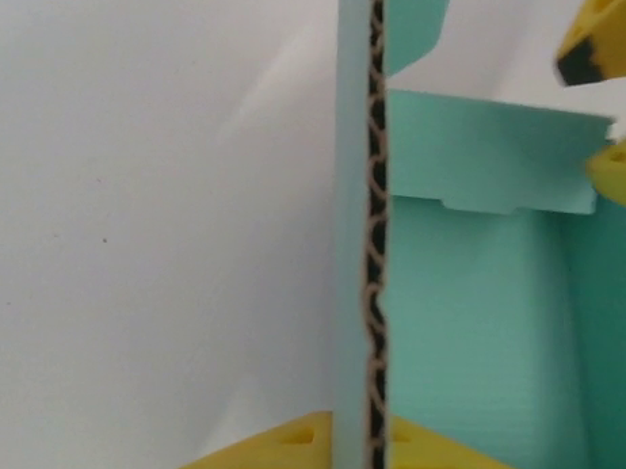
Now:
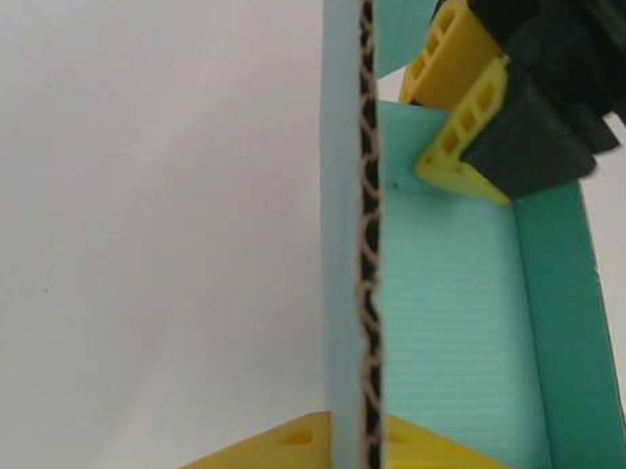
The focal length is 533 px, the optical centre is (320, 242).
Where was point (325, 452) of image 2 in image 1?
on the gripper
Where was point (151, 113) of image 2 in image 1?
[247, 11]
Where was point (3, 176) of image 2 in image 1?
[53, 78]
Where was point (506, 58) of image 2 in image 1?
moved
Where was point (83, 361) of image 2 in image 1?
[155, 343]
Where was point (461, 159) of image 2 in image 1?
moved
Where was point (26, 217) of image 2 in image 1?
[83, 137]
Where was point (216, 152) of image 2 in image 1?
[330, 73]
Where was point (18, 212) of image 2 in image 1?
[72, 129]
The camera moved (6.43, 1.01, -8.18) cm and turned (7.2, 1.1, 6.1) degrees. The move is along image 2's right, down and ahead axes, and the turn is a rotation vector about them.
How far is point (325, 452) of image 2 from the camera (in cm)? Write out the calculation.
Same point in image 1: it moves with the camera, so can't triangulate
Estimated depth: about 7.4 cm
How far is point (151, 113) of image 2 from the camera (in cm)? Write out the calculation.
Same point in image 1: (247, 11)
Lens distortion: small
Corrected for the turn = (247, 11) rotated by (-7.2, -1.1, -6.1) degrees = (220, 95)
Disparity in x = 220 - 151 = 69 px
Pixels from centre = 220 - 320 = -100 px
Depth = (focal length * move right - pixels from centre * move ahead) / disparity = (533 * 6.43 - (-100) * (-8.18)) / 69 = (3427.19 - 818) / 69 = 2609.19 / 69 = 37.8 cm
